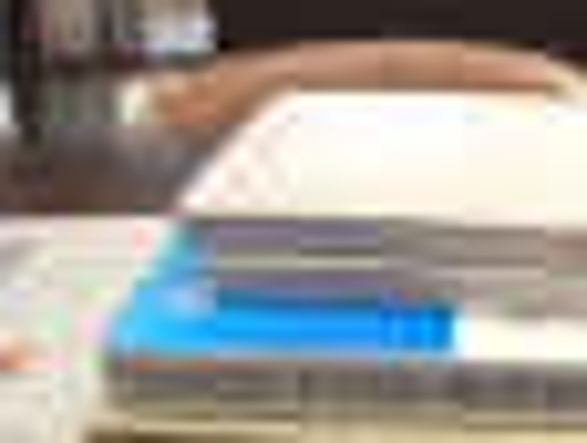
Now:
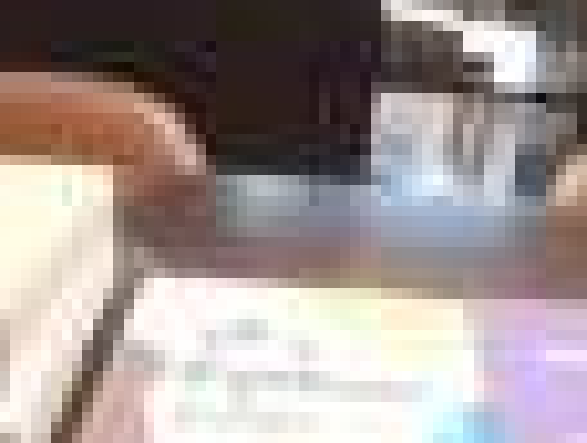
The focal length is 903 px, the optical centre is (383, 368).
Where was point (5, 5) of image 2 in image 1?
out of view
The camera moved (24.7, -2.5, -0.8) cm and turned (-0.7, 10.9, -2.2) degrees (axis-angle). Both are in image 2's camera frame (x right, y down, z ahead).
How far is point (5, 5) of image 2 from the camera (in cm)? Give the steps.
Same point in image 1: out of view, so can't triangulate
Estimated depth ~ 135.3 cm
